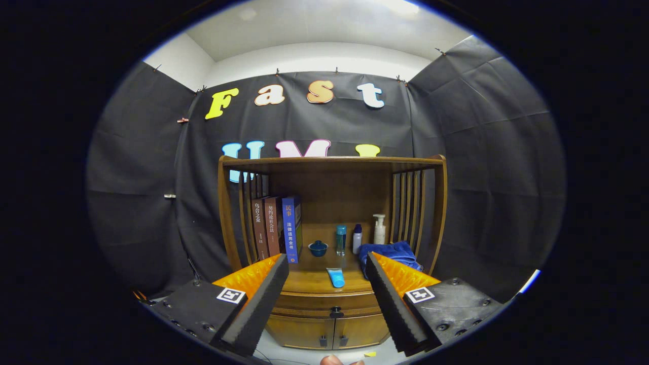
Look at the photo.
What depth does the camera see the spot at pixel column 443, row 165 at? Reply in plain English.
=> Seen from the camera, the spot at pixel column 443, row 165 lies at a depth of 340 mm.
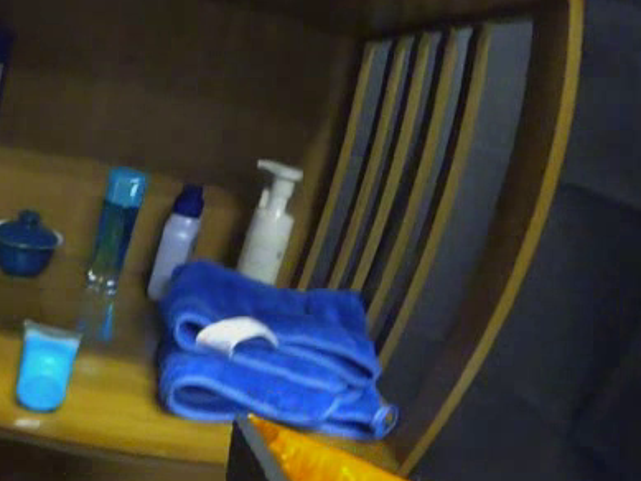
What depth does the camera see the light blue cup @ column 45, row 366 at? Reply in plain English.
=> Seen from the camera, the light blue cup @ column 45, row 366 lies at a depth of 306 mm.
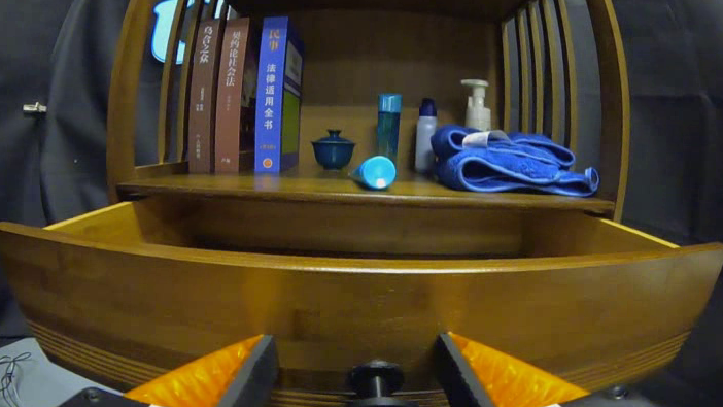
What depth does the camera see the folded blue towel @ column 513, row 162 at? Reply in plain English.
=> Seen from the camera, the folded blue towel @ column 513, row 162 lies at a depth of 322 mm.
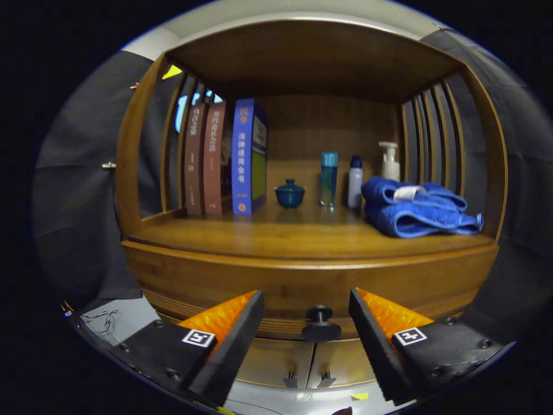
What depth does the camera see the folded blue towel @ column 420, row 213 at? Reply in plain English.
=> Seen from the camera, the folded blue towel @ column 420, row 213 lies at a depth of 185 mm.
